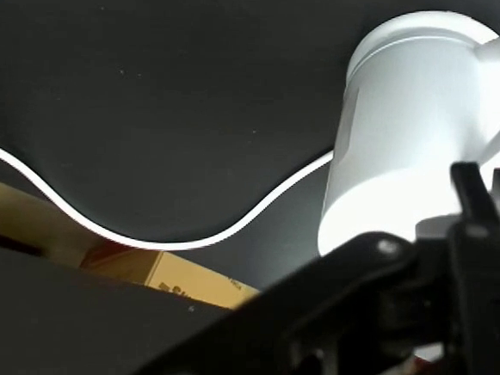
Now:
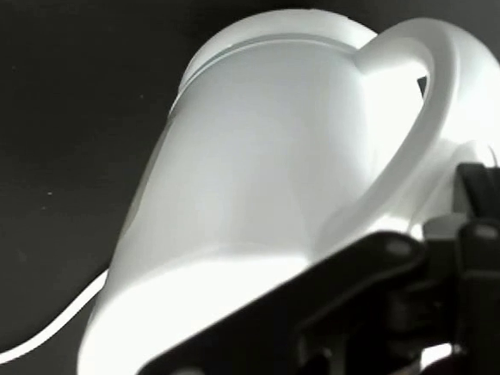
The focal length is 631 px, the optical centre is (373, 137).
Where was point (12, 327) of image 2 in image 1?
[219, 217]
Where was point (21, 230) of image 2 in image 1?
[234, 155]
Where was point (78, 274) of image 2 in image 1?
[267, 187]
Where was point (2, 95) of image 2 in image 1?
[234, 65]
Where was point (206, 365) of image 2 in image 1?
on the gripper
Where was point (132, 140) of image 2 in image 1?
[313, 97]
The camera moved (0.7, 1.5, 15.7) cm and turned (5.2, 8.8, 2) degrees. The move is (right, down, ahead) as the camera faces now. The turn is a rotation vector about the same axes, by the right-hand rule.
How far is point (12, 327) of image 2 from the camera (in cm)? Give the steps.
In image 1: (219, 217)
Lens distortion: small
With the camera's turn undone = (219, 217) rotated by (-5.2, -8.8, -2) degrees = (112, 289)
Disparity in x = 112 - 12 = 100 px
Pixels from centre = 112 - 373 = -261 px
Depth = (focal length × move right - pixels from centre × move ahead) / disparity = (631 × 0.7 - (-261) × 15.7) / 100 = (441.7 - (-4097.7)) / 100 = 4539.4 / 100 = 45.4 cm
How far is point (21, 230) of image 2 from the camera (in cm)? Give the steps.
In image 1: (234, 155)
Lens distortion: small
With the camera's turn undone = (234, 155) rotated by (-5.2, -8.8, -2) degrees = (128, 222)
Disparity in x = 128 - 21 = 107 px
Pixels from centre = 128 - 373 = -245 px
Depth = (focal length × move right - pixels from centre × move ahead) / disparity = (631 × 0.7 - (-245) × 15.7) / 107 = (441.7 - (-3846.5)) / 107 = 4288.2 / 107 = 40.1 cm
